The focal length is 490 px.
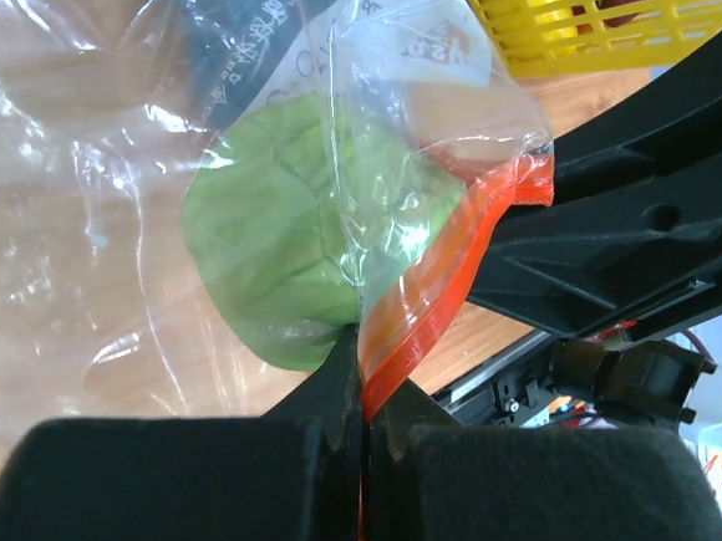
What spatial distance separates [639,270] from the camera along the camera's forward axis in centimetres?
15.9

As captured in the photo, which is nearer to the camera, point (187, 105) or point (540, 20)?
point (187, 105)

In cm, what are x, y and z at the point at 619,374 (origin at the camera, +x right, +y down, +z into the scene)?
(24.1, 9.8, 44.5)

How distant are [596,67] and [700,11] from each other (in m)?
0.08

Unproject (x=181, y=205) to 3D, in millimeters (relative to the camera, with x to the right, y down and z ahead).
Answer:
(-117, -42, 317)

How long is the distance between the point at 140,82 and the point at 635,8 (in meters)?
0.32

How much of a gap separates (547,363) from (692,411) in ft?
0.48

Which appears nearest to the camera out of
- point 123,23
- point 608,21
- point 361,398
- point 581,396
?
point 361,398

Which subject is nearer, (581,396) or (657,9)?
(657,9)

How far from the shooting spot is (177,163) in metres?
0.31

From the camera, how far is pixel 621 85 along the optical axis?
1.814 ft

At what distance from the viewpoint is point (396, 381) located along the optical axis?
100 millimetres

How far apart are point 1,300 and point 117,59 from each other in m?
0.15

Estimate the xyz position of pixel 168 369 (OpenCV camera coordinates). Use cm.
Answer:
(-12.8, 6.7, 32.4)

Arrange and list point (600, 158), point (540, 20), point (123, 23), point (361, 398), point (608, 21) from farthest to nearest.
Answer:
point (540, 20) > point (608, 21) > point (123, 23) > point (600, 158) > point (361, 398)

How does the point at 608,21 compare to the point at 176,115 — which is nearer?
the point at 176,115

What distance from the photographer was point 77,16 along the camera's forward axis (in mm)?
277

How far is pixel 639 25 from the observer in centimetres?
31.9

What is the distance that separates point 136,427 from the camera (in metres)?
0.03

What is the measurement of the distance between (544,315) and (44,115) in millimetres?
283

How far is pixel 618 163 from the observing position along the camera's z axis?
5.88 inches

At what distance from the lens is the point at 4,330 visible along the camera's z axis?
0.901ft

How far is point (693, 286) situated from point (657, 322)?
0.087ft
